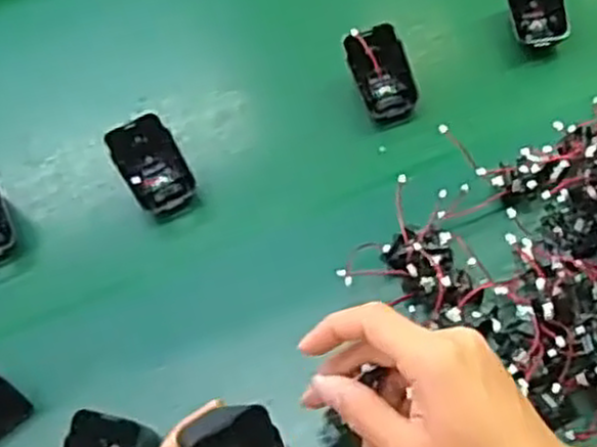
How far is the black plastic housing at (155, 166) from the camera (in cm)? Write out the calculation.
Edge pixels: (128, 122), (176, 213)
True span ~ 7.3 cm
Apparent span = sqrt((176 - 128)**2 + (213 - 122)**2) = 103 px
Focal length ~ 780 px
Distance = focal length * true span / apparent span = 780 * 7.3 / 103 = 55.3 cm
